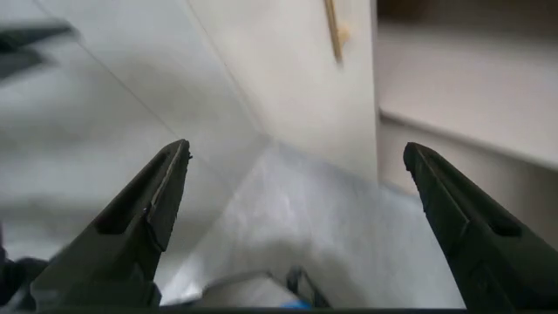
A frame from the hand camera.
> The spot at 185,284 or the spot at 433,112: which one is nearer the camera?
the spot at 433,112
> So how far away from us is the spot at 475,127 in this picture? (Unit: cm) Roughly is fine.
44 centimeters
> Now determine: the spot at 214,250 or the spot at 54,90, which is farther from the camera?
the spot at 214,250
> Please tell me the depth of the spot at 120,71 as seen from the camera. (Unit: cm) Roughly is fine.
49 centimeters
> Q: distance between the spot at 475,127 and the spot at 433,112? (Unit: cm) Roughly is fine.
6 centimeters
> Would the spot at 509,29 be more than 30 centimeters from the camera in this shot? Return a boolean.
true
